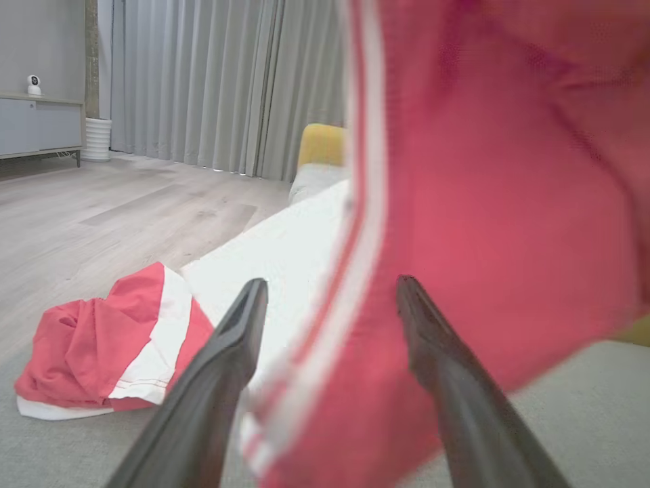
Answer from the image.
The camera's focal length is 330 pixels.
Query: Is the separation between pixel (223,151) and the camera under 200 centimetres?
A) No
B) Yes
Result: A)
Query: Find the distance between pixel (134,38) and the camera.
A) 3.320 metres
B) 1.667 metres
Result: A)
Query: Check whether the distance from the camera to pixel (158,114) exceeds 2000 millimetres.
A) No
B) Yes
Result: B)
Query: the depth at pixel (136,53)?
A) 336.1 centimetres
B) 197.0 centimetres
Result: A)
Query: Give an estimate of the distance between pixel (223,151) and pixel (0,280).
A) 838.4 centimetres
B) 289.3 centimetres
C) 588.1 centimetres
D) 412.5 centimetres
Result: B)
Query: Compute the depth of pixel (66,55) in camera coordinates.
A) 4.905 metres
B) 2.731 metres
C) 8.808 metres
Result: B)
